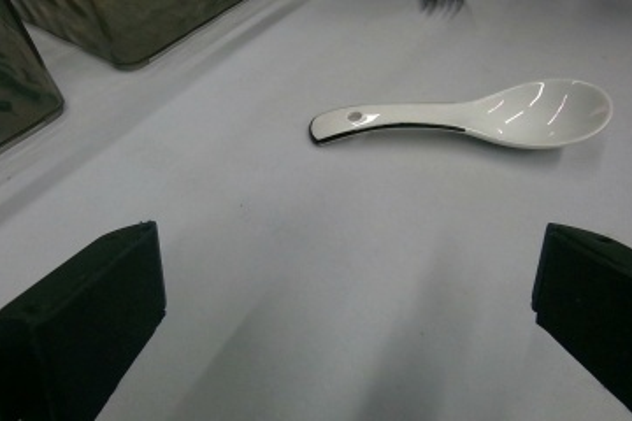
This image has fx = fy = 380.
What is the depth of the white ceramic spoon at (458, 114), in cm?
16.8
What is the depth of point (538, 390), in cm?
11.9
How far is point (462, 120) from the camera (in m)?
0.172
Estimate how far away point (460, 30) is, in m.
0.243
